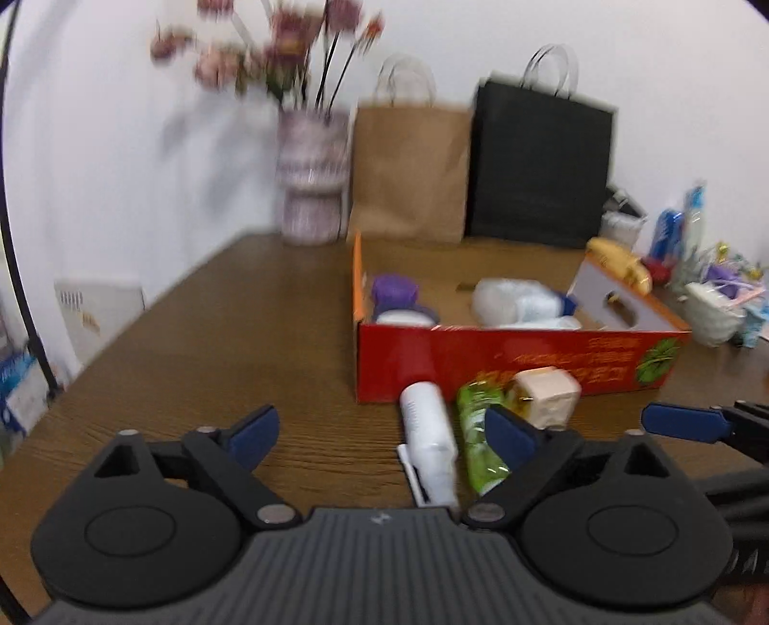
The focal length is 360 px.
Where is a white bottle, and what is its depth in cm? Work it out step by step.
Pixel: (431, 441)
Endpoints: (408, 451), (455, 443)
Size in the image = √((455 - 408)² + (451 - 443)²) = 48 px
True size ≈ 2.8 cm
Depth = focal length × true size / size in the image = 360 × 2.8 / 48 = 21.0 cm
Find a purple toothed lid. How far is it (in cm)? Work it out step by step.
Pixel: (390, 289)
Endpoints: (371, 287), (418, 292)
Size in the image = √((418 - 371)² + (292 - 287)²) = 47 px
True size ≈ 5.2 cm
Depth = focal length × true size / size in the image = 360 × 5.2 / 47 = 39.8 cm
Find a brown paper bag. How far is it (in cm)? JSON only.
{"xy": [409, 150], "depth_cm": 56.7}
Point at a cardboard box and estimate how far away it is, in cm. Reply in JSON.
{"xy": [628, 341], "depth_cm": 25.0}
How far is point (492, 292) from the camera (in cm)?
36.5
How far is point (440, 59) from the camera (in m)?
0.53
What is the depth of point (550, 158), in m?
0.51
